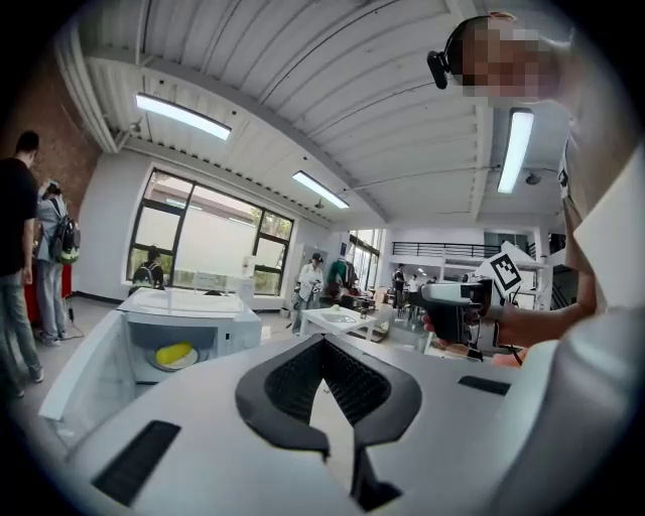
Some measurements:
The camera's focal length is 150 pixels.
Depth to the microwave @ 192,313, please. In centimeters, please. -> roughly 38cm
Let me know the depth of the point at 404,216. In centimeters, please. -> roughly 336cm
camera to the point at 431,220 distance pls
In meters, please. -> roughly 2.95m
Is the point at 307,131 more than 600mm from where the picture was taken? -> yes
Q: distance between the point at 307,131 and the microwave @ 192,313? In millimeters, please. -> roughly 2168mm
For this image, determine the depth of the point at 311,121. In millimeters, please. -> roughly 1418mm
